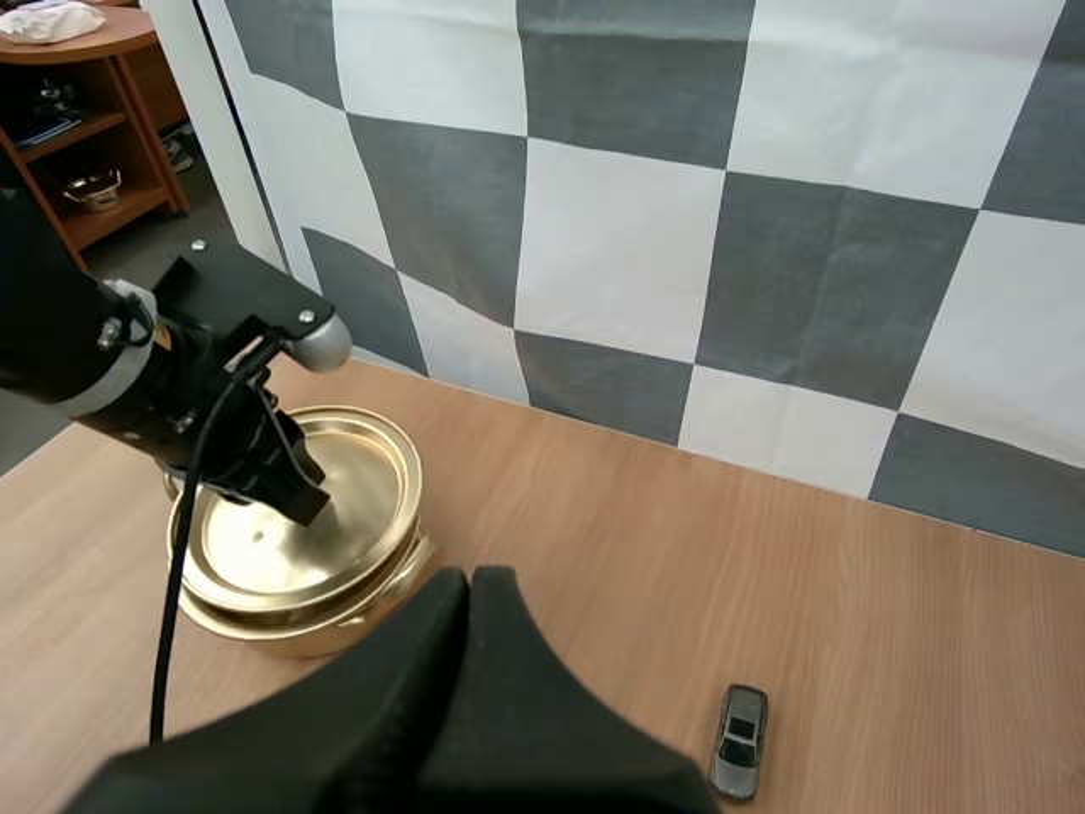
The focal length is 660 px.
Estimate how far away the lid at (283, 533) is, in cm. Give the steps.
Actual size: about 16.8 cm
Opposite edges: (203, 601), (404, 434)
Apparent size = sqrt((404 - 203)^2 + (601 - 434)^2) = 261 px
Distance from the camera = focal length * actual size / apparent size = 660 * 16.8 / 261 = 42.5 cm
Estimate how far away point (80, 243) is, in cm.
215.2
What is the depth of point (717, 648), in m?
0.443
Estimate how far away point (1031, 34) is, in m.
0.339
